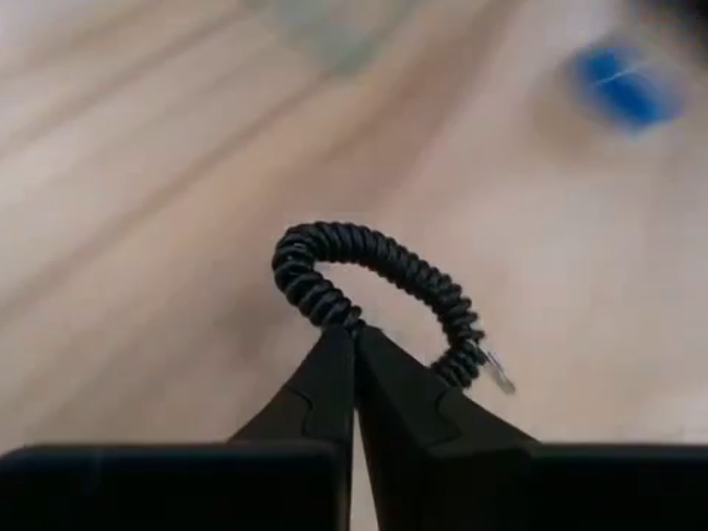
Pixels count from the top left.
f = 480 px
Looking through the camera, the spot at <84, 435> is about 9.8 cm away.
In this image, the spot at <261, 161> is behind the spot at <168, 398> by roughly 4.0 cm.
The spot at <704, 189> has a depth from the camera of 25.9 cm.
Along the camera's viewing axis, the spot at <567, 292> is 18.2 cm out.
Out of the spot at <217, 37> and the spot at <652, 297>, closest to the camera is the spot at <217, 37>.
A straight line from the spot at <704, 189> to the spot at <261, 161> would be 23.5 cm long.
